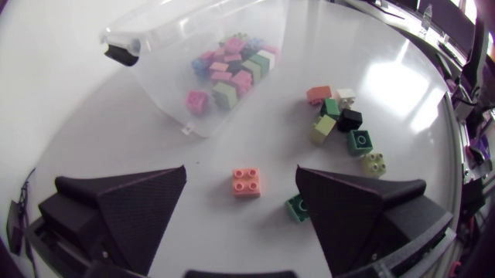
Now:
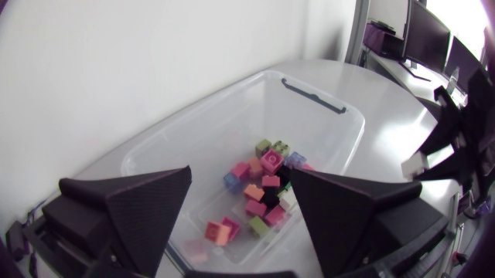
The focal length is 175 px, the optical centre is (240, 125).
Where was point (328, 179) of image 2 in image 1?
on the gripper
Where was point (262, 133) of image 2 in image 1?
[223, 32]
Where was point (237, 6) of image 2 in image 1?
out of view
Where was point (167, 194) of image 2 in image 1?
on the gripper
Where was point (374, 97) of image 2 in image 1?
[338, 17]
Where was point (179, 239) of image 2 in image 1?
[151, 130]
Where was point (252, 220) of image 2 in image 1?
[217, 84]
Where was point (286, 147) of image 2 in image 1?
[245, 35]
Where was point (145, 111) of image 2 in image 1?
hidden
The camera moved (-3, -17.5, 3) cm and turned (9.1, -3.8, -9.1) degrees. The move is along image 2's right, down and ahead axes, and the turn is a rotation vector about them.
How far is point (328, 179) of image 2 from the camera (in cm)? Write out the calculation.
Same point in image 1: it moves with the camera, so can't triangulate
Estimated depth ~ 6.5 cm
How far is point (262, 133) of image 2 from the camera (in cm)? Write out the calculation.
Same point in image 1: (223, 32)
Lens distortion: too large to triangulate
Estimated depth ~ 36.4 cm
